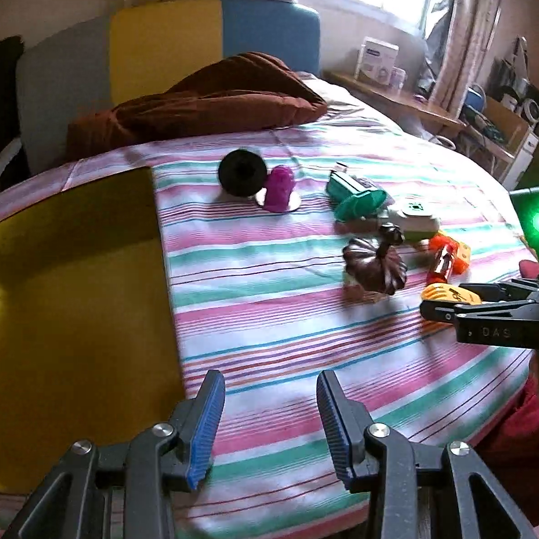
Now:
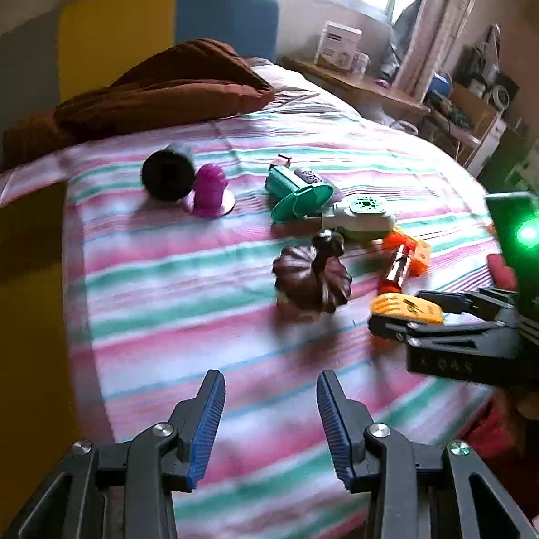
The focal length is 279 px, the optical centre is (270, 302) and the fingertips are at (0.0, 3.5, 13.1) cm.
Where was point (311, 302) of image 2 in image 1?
[375, 283]
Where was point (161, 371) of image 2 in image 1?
[244, 336]
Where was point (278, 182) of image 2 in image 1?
[339, 186]
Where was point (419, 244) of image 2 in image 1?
[460, 245]
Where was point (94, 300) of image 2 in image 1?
[177, 273]
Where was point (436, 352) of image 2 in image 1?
[480, 321]
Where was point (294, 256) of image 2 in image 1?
[359, 245]
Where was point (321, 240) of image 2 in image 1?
[385, 230]
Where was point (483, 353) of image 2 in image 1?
[518, 318]
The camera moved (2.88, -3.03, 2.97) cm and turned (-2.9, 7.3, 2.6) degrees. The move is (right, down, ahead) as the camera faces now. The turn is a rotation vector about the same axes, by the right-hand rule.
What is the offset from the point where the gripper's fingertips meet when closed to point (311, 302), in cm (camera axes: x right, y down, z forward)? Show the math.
Same point in image 1: (375, 283)
Lens distortion: small
Corrected for the turn = (375, 283) rotated by (2.9, -7.3, -2.6) degrees = (335, 266)
Parallax in y = 266 - 302 = -36 px
Pixels from centre = 266 - 302 = -36 px
Depth = (focal length * move down - pixels from centre * move ahead) / parallax = (279 * (-3.03) - (-36) * 2.97) / (-36) = (-845.37 - (-106.92)) / (-36) = -738.45 / (-36) = 20.5 cm
Right of the camera = (x - centre x) * depth / focal length = (311 - 270) * 20.5 / 279 = 3.0 cm
Down from the camera = (y - centre y) * depth / focal length = (302 - 302) * 20.5 / 279 = 0.0 cm
Offset = (right, down, depth) - fingertips = (3.0, 0.0, 20.5) - (0.0, 3.5, 13.1) = (3.0, -3.5, 7.4) cm
Would the fingertips close on that exact spot? no
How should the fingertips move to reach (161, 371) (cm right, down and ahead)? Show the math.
Same point in image 1: (244, 336)
Lens distortion: too large to triangulate
Estimated depth: about 17.5 cm
Right of the camera: about -7.3 cm
Down from the camera: about 4.7 cm
Offset = (right, down, depth) - fingertips = (-7.3, 4.7, 17.5) - (0.0, 3.5, 13.1) = (-7.3, 1.2, 4.4) cm
Would the fingertips close on that exact spot? no
